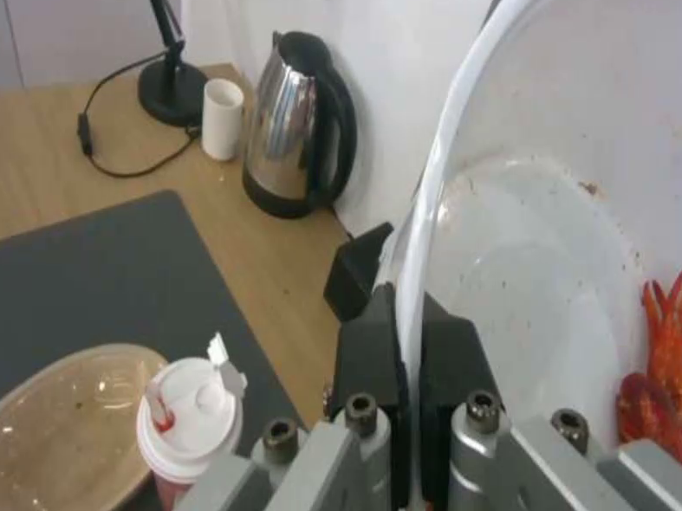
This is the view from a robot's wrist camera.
Input: gripper aperture needed for the cup at [222, 94] in millimetres?
Output: 70 millimetres.
Input: closest to cam between the white plastic bowl at [623, 77] and the cup at [222, 94]?
Output: The white plastic bowl.
